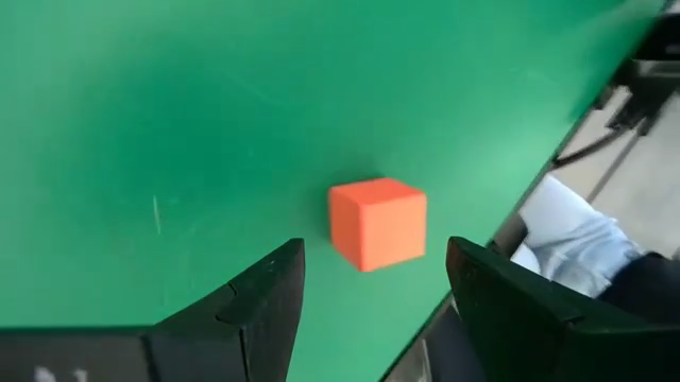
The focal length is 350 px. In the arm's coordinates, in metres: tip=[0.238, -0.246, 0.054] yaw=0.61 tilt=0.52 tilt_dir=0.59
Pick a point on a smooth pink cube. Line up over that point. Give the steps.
Smooth pink cube: pixel (378, 222)
Where the gripper would land: (305, 199)
Error right in the image ~ 0.017 m
Error up in the image ~ -0.002 m
Image right, in the arm's axes = (cos(yaw), sin(yaw)) = (cos(0.61), sin(0.61)) = (0.820, 0.573)
Image up, in the arm's axes = (-sin(yaw), cos(yaw)) = (-0.573, 0.820)
Move = error right * image right + error up * image up = 0.017 * (0.820, 0.573) + (-0.002) * (-0.573, 0.820) = (0.015, 0.008) m
Target = tip + move = (0.238, -0.246) + (0.015, 0.008) = (0.253, -0.238) m
Length of the move = sqrt(0.015**2 + 0.008**2) = 0.017 m
Lined up already (within 0.02 m)? 0.017 < 0.02, so yes
